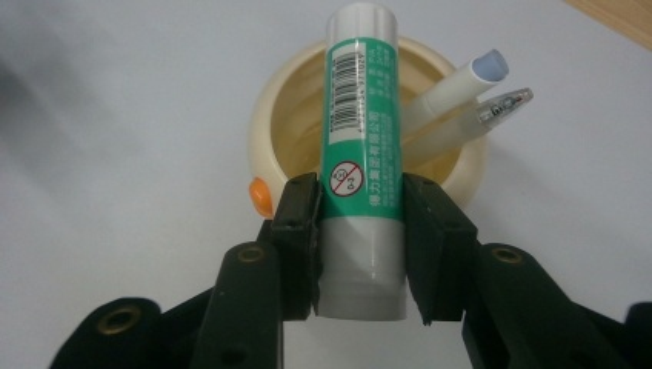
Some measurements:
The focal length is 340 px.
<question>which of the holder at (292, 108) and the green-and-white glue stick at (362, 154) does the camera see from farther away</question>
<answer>holder</answer>
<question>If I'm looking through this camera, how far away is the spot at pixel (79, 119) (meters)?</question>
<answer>0.26</answer>
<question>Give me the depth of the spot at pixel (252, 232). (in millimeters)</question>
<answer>223</answer>
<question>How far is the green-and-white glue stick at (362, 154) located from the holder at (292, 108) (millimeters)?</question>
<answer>81</answer>
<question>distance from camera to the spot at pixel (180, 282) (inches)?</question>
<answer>9</answer>
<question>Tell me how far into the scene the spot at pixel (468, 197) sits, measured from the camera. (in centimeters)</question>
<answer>13</answer>
